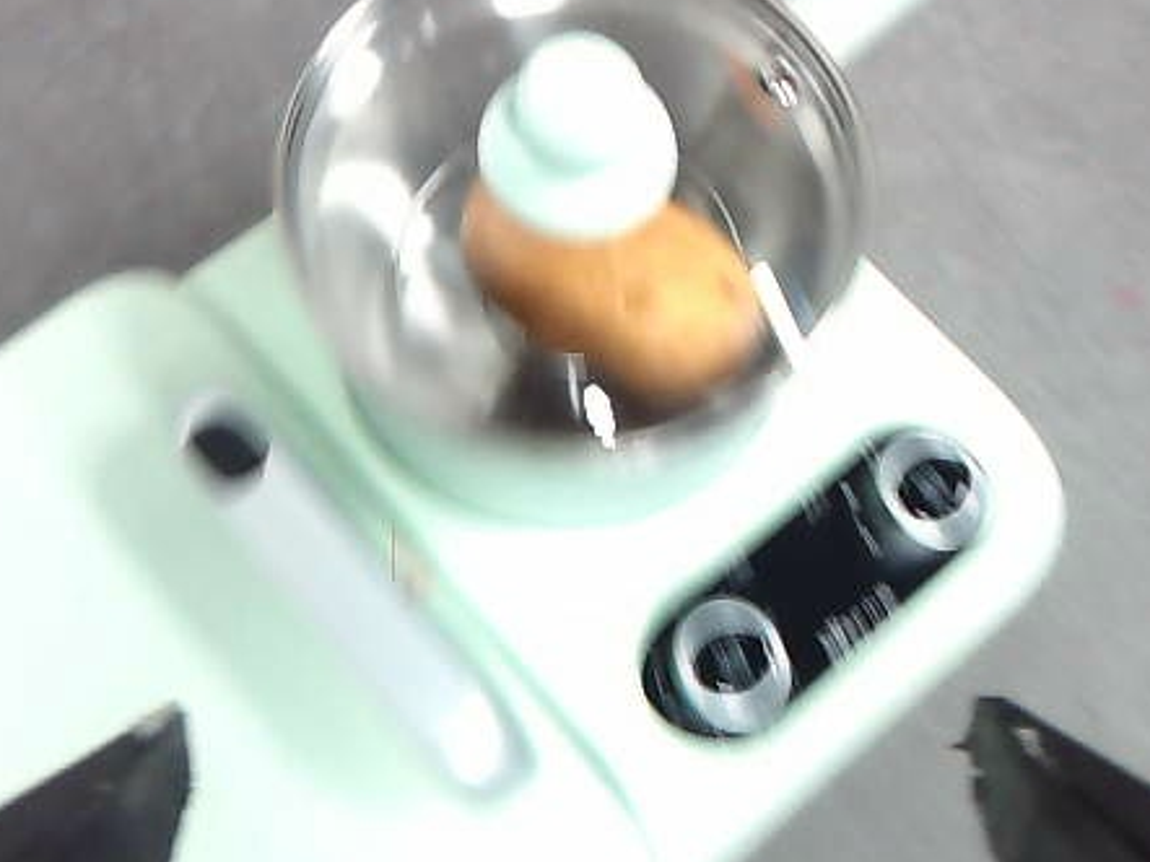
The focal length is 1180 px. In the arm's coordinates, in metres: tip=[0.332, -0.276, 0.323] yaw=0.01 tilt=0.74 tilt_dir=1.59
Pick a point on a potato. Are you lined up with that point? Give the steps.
Potato: pixel (616, 302)
Spot straight below the gripper: (596, 858)
Offset right in the image ≈ 0.007 m
Offset up in the image ≈ 0.137 m
Image right, in the arm's axes = (cos(yaw), sin(yaw)) = (cos(0.01), sin(0.01)) = (1.000, 0.010)
Image up, in the arm's axes = (-sin(yaw), cos(yaw)) = (-0.010, 1.000)
Move = offset right * image right + offset up * image up = 0.007 * (1.000, 0.010) + 0.137 * (-0.010, 1.000) = (0.006, 0.137) m
Goal = tip + move = (0.332, -0.276) + (0.006, 0.137) = (0.338, -0.139) m
Length of the move = sqrt(0.006^2 + 0.137^2) = 0.137 m
Lined up (within 0.02 m)? 0.137 >= 0.02, so no
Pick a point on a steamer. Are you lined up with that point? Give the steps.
Steamer: pixel (515, 471)
Spot straight below the gripper: (596, 858)
Offset right in the image ≈ -0.020 m
Offset up in the image ≈ 0.093 m
Image right, in the arm's axes = (cos(yaw), sin(yaw)) = (cos(0.01), sin(0.01)) = (1.000, 0.010)
Image up, in the arm's axes = (-sin(yaw), cos(yaw)) = (-0.010, 1.000)
Move = offset right * image right + offset up * image up = -0.020 * (1.000, 0.010) + 0.093 * (-0.010, 1.000) = (-0.021, 0.093) m
Goal = tip + move = (0.332, -0.276) + (-0.021, 0.093) = (0.311, -0.183) m
Length of the move = sqrt((-0.021)^2 + 0.093^2) = 0.095 m
Lined up (within 0.02 m)? 0.095 >= 0.02, so no
